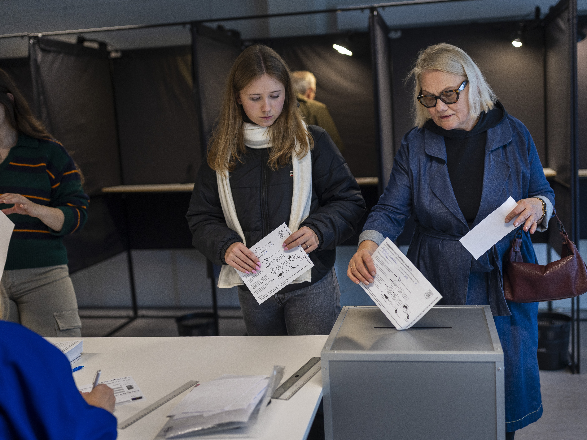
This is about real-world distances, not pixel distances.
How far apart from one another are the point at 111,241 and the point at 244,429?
10.9ft

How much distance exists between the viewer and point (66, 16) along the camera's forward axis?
464cm

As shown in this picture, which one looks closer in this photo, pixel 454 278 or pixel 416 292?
pixel 416 292

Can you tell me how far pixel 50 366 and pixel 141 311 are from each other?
4073 mm

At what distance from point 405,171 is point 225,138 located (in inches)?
24.1

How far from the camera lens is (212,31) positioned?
3.54 meters

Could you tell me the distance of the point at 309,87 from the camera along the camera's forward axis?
12.7 ft

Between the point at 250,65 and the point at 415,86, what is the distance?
0.55m

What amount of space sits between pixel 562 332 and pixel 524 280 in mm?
1810

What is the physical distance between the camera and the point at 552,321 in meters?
3.29

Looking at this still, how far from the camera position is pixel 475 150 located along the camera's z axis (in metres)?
1.68

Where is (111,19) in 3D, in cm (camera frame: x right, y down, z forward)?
(-156, -171, 457)

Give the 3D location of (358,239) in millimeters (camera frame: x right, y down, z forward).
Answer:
(275, 83, 2238)

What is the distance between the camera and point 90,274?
193 inches

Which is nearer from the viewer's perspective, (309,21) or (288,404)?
(288,404)

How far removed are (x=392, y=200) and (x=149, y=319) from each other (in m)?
3.36

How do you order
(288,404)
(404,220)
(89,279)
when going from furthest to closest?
(89,279) > (404,220) > (288,404)

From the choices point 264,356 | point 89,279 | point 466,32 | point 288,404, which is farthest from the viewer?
point 89,279

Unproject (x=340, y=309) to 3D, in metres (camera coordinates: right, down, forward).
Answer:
(0.17, 0.32, 1.88)

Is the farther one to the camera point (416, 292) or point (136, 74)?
point (136, 74)

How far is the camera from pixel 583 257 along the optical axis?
4072 millimetres

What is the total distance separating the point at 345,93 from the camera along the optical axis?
13.6 feet

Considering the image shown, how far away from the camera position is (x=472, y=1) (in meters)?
3.81
